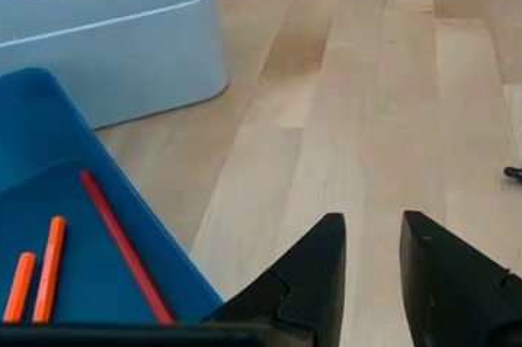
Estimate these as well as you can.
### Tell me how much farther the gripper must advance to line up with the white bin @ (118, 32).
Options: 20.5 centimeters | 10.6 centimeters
20.5 centimeters

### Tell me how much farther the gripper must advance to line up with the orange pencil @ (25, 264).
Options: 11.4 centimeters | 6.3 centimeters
11.4 centimeters

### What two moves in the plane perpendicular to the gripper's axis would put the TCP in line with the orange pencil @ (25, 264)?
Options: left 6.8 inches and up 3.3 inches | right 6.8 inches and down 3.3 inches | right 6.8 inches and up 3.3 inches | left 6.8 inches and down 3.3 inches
left 6.8 inches and down 3.3 inches

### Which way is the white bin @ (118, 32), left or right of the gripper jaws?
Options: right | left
left

